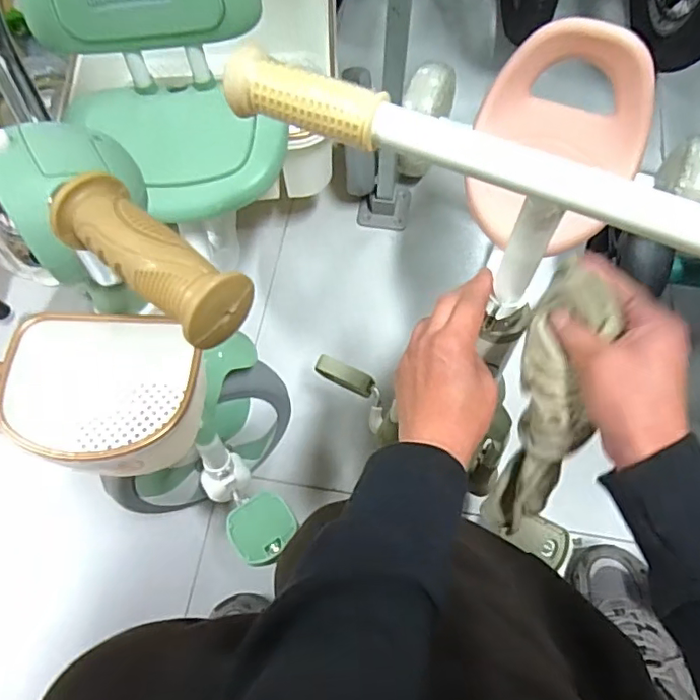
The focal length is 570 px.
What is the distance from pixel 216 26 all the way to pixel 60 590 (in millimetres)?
878

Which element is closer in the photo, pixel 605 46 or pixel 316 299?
pixel 605 46

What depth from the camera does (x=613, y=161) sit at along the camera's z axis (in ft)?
2.002

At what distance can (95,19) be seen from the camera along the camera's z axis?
55.6 centimetres

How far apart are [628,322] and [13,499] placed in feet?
3.059

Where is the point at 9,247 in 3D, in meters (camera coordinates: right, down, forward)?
(-0.208, -0.063, 0.349)

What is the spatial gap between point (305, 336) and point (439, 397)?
1.581 feet

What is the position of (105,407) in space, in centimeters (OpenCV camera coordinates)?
(-21.3, 5.0, 49.7)

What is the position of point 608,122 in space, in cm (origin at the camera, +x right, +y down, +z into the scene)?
(27.4, -24.1, 60.6)

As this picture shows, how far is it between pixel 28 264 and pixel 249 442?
363mm

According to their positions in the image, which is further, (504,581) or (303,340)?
(303,340)

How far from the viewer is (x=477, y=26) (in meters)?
1.084

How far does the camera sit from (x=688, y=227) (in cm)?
28.1

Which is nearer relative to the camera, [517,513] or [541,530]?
[517,513]

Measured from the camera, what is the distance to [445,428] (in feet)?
1.233

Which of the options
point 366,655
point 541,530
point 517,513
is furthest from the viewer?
point 541,530

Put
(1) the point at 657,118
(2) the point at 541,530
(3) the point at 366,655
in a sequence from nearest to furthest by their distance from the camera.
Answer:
(3) the point at 366,655 < (2) the point at 541,530 < (1) the point at 657,118

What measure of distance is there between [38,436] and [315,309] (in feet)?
1.543

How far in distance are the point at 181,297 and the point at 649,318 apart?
0.916ft

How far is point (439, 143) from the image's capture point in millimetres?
304

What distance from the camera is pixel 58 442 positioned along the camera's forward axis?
46.4 centimetres

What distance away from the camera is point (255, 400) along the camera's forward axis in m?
0.635

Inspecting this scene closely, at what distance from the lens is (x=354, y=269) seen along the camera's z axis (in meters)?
0.886
